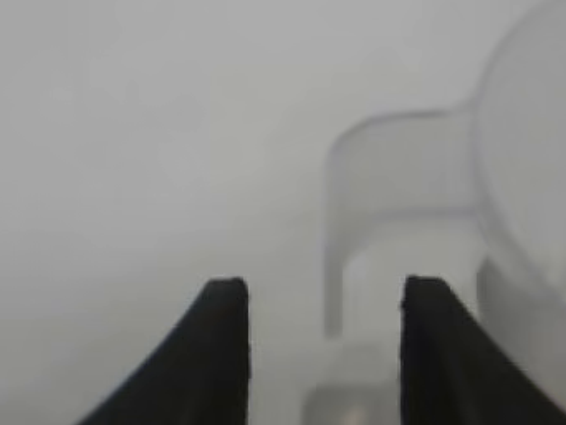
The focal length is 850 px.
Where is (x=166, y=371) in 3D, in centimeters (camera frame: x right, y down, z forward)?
(-1.2, 1.7, 9.5)

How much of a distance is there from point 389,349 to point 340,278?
2.0 centimetres

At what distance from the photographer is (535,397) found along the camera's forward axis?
0.09 meters

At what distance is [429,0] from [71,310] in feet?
0.43

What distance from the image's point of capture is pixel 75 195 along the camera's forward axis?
0.680 feet

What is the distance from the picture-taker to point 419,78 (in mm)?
223

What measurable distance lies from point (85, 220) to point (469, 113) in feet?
0.32

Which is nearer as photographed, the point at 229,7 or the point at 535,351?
the point at 535,351

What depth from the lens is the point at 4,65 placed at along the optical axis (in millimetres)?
242

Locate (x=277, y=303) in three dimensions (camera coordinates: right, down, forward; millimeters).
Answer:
(-1, 19, 183)

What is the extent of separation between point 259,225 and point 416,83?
0.199 feet

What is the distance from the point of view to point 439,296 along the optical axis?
0.11m

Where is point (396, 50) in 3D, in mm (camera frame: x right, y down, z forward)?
(31, -44, 231)

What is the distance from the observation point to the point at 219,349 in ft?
0.33

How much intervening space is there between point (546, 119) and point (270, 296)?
88 millimetres

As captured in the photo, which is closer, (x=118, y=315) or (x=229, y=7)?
(x=118, y=315)

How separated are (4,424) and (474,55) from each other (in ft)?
0.47

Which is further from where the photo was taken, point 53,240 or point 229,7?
point 229,7

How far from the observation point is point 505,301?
0.19 metres

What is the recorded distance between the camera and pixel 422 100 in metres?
0.22

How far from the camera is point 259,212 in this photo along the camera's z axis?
19.9 centimetres
